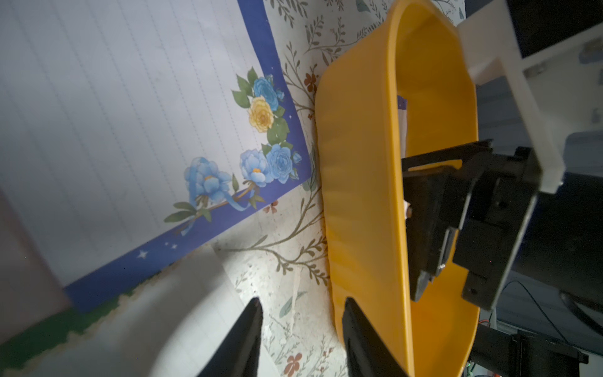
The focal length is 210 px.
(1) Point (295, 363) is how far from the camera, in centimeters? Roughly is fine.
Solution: About 14cm from the camera.
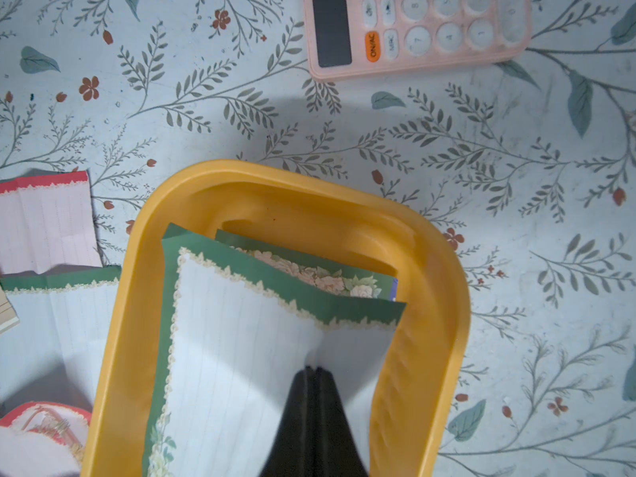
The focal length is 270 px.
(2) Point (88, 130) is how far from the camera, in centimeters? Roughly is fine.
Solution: About 20cm from the camera.
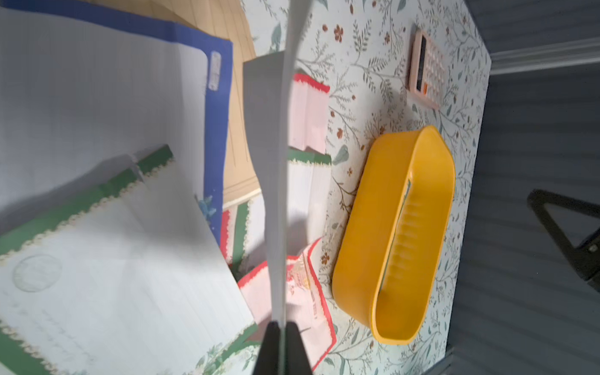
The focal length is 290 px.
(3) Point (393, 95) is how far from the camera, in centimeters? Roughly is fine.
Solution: About 41cm from the camera.
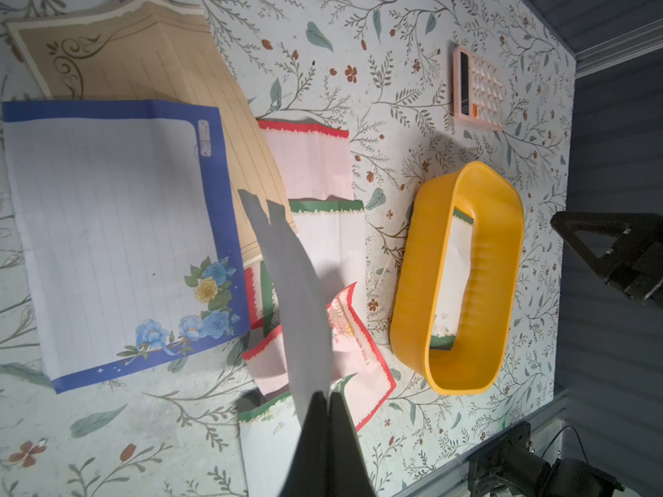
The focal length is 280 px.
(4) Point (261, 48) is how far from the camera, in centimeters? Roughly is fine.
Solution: About 24cm from the camera.
